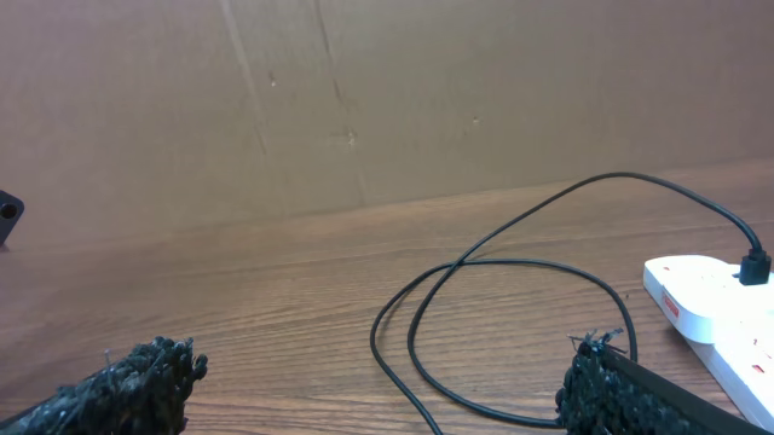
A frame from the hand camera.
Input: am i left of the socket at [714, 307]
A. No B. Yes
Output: B.
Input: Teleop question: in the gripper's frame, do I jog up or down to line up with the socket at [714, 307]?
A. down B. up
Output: A.
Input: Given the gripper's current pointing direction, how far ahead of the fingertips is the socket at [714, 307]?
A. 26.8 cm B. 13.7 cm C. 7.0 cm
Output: B.
